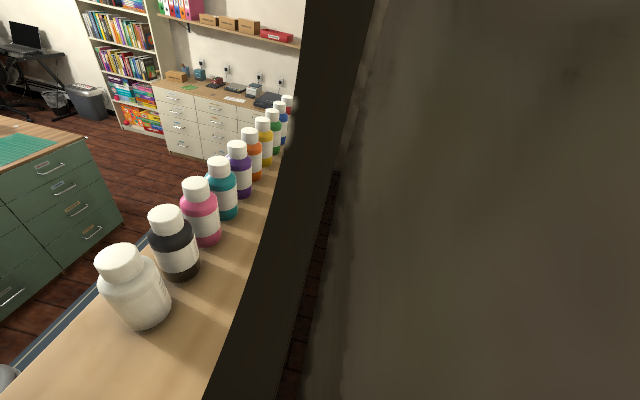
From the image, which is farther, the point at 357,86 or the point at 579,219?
the point at 357,86

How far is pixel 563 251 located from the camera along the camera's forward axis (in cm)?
11.2

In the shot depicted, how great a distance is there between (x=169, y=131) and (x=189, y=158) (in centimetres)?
37.7

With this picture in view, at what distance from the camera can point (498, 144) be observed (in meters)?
0.18

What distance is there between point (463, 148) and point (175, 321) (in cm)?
37.1

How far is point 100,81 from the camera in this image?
3.18 metres

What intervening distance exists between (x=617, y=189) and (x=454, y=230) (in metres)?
0.11

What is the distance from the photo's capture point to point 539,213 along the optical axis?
0.425ft

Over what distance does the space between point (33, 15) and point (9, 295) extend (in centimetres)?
351.3

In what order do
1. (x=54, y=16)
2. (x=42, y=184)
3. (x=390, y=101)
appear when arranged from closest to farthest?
(x=390, y=101) < (x=42, y=184) < (x=54, y=16)

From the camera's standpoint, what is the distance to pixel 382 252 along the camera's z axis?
15.86 inches

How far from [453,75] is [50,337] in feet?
7.49

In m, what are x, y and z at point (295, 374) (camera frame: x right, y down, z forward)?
(-0.152, 1.084, 1.463)

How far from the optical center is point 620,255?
91 mm

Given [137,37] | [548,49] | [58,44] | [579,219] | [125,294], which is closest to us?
[579,219]

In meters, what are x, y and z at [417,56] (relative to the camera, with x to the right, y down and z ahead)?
(0.209, -0.307, 0.505)

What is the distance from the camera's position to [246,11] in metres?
2.43

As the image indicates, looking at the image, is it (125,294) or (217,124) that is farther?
(217,124)

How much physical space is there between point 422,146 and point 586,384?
0.954 feet

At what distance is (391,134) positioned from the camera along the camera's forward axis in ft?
1.87

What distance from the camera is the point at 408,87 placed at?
516mm

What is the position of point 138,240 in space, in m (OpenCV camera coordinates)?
(-1.523, 0.340, 1.977)

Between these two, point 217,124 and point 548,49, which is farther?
point 217,124
